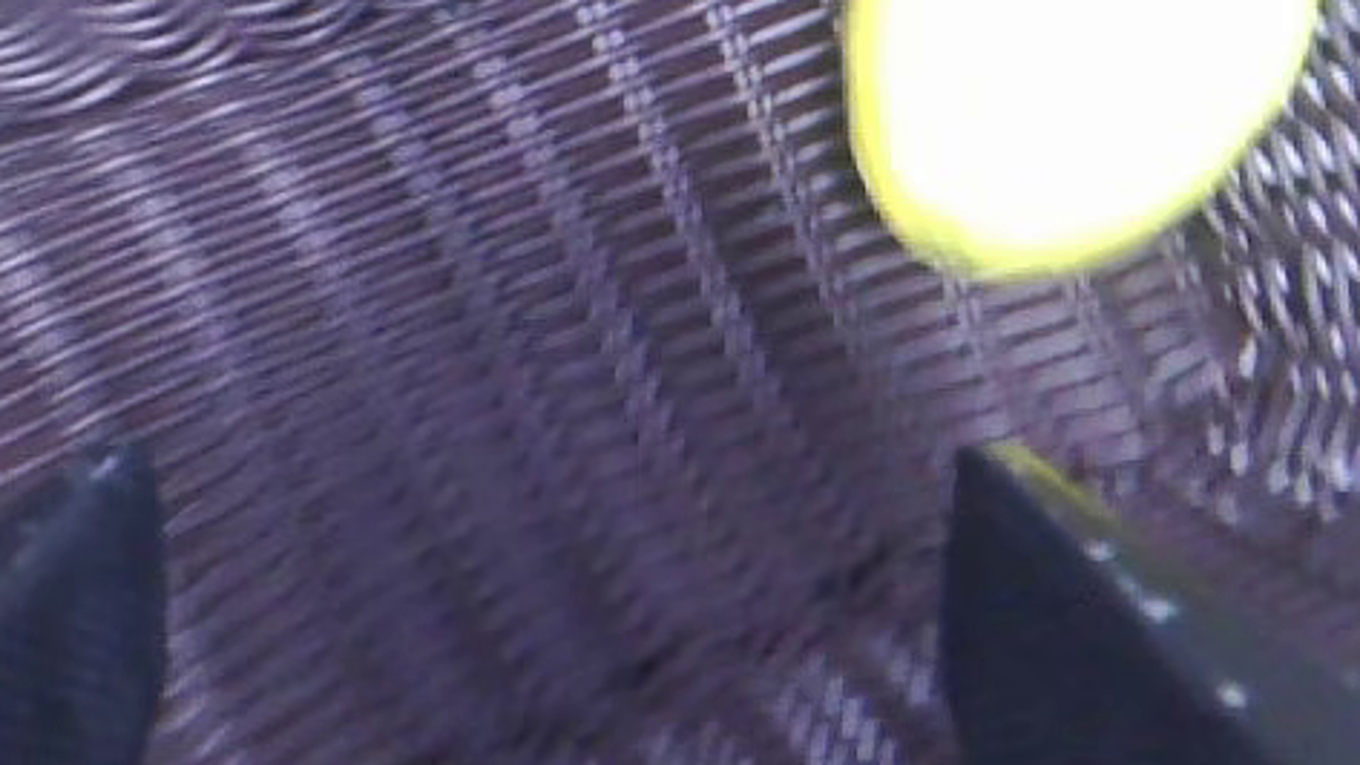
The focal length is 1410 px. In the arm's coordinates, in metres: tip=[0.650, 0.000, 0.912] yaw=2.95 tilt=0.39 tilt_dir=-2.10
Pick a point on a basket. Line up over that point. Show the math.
Basket: at (590, 346)
Going straight down, the gripper lands at: (442, 359)
Offset right in the image ≈ 0.027 m
Offset up in the image ≈ 0.002 m
Image right, in the arm's axes = (cos(yaw), sin(yaw)) = (cos(2.95), sin(2.95)) = (-0.982, 0.190)
Image up, in the arm's axes = (-sin(yaw), cos(yaw)) = (-0.190, -0.982)
Move = offset right * image right + offset up * image up = 0.027 * (-0.982, 0.190) + 0.002 * (-0.190, -0.982) = (-0.027, 0.003) m
Target = tip + move = (0.650, 0.000) + (-0.027, 0.003) = (0.623, 0.003) m
Length of the move = sqrt((-0.027)^2 + 0.003^2) = 0.027 m
Already lined up (within 0.02 m)? 0.027 >= 0.02, so no
